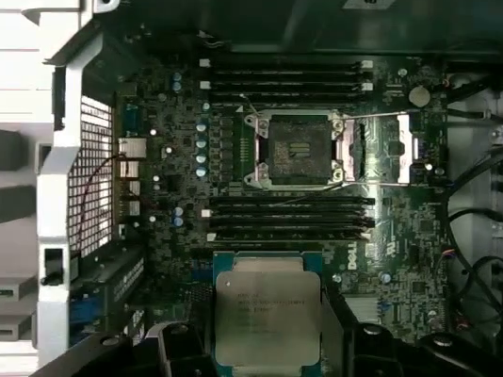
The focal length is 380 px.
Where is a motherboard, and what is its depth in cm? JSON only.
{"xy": [279, 155], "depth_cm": 34.9}
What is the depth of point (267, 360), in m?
0.15
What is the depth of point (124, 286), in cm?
27.7
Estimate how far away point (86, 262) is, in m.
0.26
